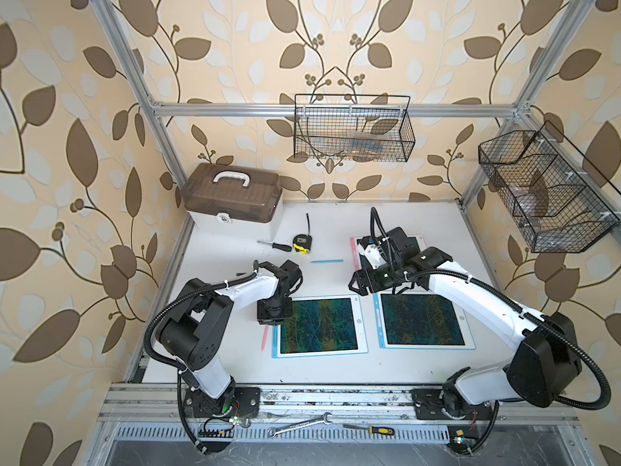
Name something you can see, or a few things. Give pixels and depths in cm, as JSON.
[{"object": "brown lid white toolbox", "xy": [245, 202], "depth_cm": 94.5}, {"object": "yellow black tape measure", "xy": [302, 244], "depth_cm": 105.4}, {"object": "yellow black handle screwdriver", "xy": [372, 430], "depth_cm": 71.2}, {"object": "silver wrench", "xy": [302, 426], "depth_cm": 72.2}, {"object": "aluminium base rail", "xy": [285, 414], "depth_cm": 74.5}]
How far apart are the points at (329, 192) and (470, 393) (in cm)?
85.3
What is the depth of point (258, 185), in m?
0.989
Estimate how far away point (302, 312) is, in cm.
92.2
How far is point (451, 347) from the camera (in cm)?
87.5
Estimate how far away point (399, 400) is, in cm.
76.8
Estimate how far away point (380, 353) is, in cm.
85.3
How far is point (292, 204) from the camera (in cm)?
123.3
